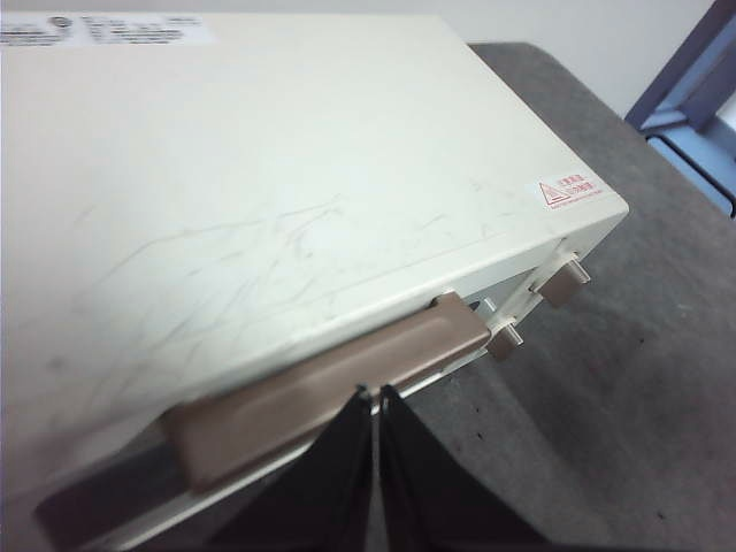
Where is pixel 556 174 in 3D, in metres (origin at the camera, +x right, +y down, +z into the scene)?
(0.106, -0.060, 0.308)

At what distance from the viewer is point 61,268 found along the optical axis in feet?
0.56

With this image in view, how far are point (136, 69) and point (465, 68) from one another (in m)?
0.21

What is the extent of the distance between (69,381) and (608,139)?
86.4 centimetres

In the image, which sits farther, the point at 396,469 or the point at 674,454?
the point at 674,454

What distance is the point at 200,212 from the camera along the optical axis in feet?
0.67

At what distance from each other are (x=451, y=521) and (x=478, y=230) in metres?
0.20

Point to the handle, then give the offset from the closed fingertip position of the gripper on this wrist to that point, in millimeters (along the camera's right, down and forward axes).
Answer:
[311, 398], offset (-23, 17, 54)

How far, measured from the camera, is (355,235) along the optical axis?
0.23 metres

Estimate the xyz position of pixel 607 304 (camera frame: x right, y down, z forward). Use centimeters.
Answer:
(25.6, 3.1, 58.1)

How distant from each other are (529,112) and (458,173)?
0.10m

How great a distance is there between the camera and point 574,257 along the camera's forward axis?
322 mm

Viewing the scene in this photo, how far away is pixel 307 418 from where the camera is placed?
182 mm

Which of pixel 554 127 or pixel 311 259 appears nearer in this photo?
pixel 311 259

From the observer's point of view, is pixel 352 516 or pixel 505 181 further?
pixel 505 181

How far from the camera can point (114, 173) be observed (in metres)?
0.20

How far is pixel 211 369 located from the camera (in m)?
0.17

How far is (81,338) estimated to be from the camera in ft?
0.52
